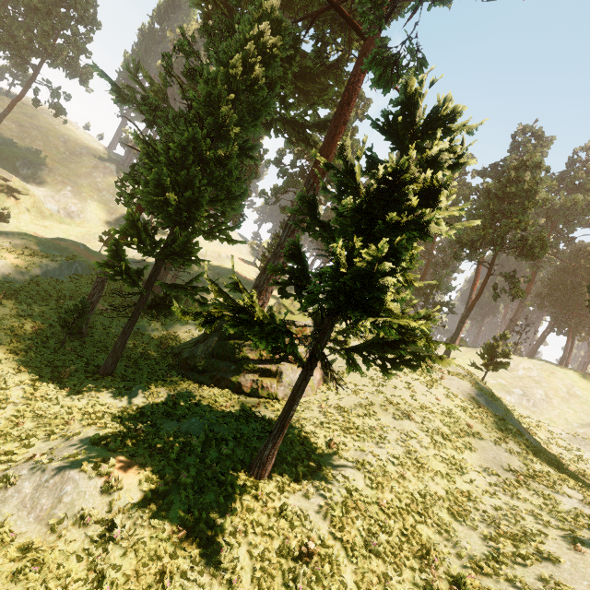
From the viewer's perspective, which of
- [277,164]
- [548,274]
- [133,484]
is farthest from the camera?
[548,274]

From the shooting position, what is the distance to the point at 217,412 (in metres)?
16.2

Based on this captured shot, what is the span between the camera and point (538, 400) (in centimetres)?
3134

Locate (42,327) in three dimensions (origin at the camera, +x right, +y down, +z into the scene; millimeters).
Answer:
(-18082, 2347, 21156)

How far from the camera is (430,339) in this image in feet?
35.7

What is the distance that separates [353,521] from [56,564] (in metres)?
8.78

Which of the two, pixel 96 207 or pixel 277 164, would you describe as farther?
pixel 96 207

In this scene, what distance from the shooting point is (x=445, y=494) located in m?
13.2

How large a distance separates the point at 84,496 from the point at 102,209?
63.2 meters

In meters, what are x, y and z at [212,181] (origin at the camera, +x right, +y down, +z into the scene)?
(-4.85, -6.69, 17.34)

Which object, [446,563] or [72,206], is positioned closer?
[446,563]

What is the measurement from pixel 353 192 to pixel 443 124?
4237 mm

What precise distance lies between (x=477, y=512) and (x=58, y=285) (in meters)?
34.7

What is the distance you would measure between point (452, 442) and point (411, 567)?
8.29 m

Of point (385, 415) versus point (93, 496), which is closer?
point (93, 496)

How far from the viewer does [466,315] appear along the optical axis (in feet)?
107

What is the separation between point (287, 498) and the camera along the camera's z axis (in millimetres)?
11039

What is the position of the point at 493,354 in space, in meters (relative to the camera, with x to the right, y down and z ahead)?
(20.60, 6.17, 30.59)

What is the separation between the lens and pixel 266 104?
58.7ft

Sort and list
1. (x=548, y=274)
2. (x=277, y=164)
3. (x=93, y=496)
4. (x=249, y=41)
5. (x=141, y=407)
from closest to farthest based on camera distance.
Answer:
(x=93, y=496), (x=141, y=407), (x=249, y=41), (x=277, y=164), (x=548, y=274)

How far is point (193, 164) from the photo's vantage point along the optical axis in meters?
16.4

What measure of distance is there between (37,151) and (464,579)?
83856 millimetres

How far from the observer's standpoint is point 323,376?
822 inches
